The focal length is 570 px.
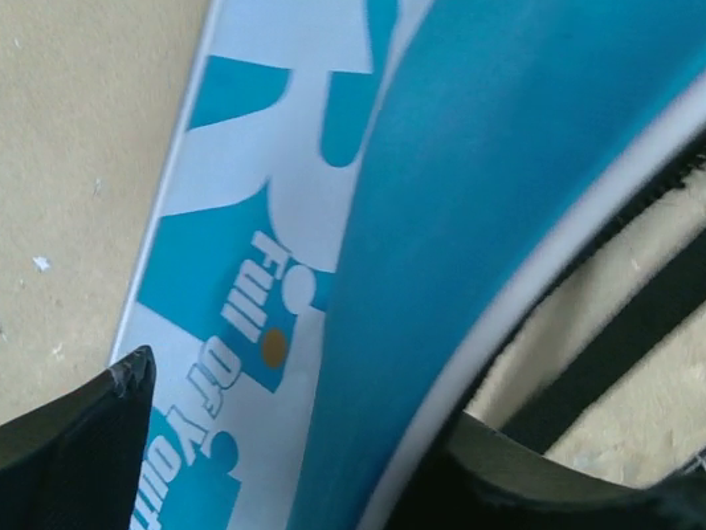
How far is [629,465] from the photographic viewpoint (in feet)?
0.799

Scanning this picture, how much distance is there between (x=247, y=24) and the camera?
0.190 metres

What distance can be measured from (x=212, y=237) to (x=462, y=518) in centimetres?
13.9

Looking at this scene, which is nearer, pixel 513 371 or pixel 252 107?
pixel 252 107

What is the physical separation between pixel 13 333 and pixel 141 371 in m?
0.123

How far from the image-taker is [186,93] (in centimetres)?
20.3

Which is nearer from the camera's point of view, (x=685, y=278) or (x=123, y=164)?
(x=123, y=164)

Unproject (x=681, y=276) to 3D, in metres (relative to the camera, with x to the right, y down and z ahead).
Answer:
(0.127, 0.004, 0.234)

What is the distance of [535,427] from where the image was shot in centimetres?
23.7

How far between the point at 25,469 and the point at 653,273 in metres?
0.229

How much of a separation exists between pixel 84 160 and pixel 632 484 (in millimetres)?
254

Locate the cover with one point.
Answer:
(415, 206)

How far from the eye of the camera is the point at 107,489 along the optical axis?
9.8cm

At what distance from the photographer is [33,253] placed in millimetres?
205

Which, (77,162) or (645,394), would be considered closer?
(77,162)

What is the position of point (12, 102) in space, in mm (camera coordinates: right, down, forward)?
(-126, -60, 197)

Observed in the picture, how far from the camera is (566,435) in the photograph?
9.39 inches

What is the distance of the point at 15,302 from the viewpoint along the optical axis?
0.207m
